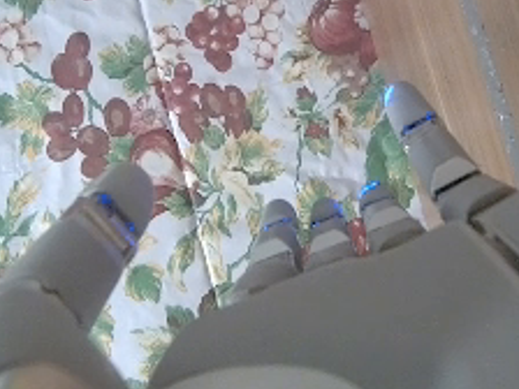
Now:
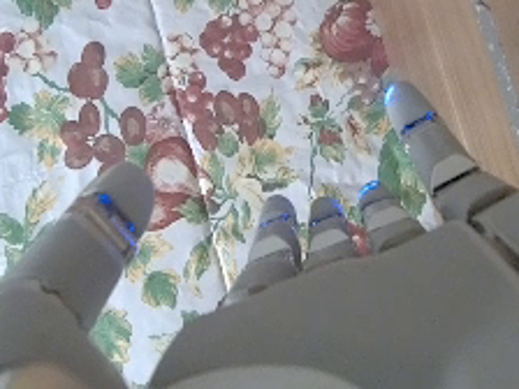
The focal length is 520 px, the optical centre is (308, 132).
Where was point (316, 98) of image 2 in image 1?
[303, 91]
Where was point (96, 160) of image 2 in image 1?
[79, 153]
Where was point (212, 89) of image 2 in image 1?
[198, 81]
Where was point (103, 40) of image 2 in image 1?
[87, 31]
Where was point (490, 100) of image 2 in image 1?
[473, 86]
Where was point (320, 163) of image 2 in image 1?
[307, 156]
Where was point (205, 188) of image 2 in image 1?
[190, 181]
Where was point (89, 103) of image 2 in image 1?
[72, 94]
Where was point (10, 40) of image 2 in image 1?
out of view
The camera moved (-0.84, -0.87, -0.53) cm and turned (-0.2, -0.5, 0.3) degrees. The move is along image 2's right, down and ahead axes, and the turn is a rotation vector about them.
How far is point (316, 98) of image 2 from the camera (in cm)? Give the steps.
Same point in image 1: (303, 91)
Lens distortion: small
Without the rotation = (303, 91) rotated by (0.2, 0.5, -0.3) degrees = (307, 89)
Parallax in x = 307 - 316 = -9 px, too small to triangulate
Depth: about 53.0 cm
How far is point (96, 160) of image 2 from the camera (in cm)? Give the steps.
Same point in image 1: (79, 153)
Lens distortion: small
Without the rotation = (79, 153) rotated by (0.2, 0.5, -0.3) degrees = (85, 152)
Parallax in x = 85 - 96 = -11 px
Pixels from centre = 85 - 308 = -223 px
Depth = (focal length * move right - pixels from centre * move ahead) / parallax = (520 * (-0.84) - (-223) * (-0.53)) / (-11) = (-436.8 - 118.19) / (-11) = -554.99 / (-11) = 50.5 cm
